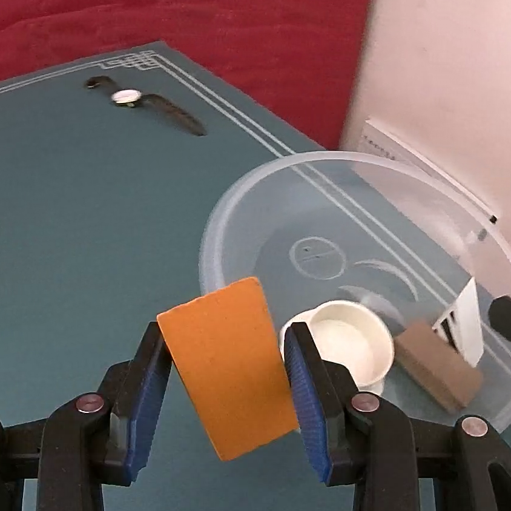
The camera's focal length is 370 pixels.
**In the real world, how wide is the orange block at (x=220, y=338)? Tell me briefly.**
2.9 cm, roughly.

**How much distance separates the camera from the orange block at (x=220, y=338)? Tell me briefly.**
Maybe 10.1 cm.

